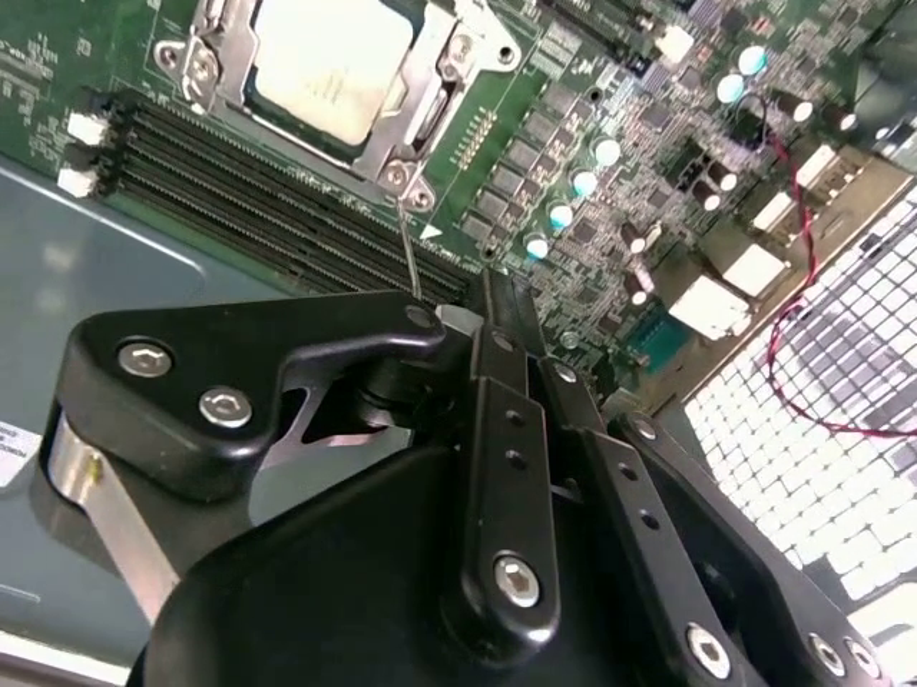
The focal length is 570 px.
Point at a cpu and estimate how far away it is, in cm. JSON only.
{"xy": [328, 60], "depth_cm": 17.5}
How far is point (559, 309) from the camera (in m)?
0.231
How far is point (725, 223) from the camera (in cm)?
20.2
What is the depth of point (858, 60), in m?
0.177
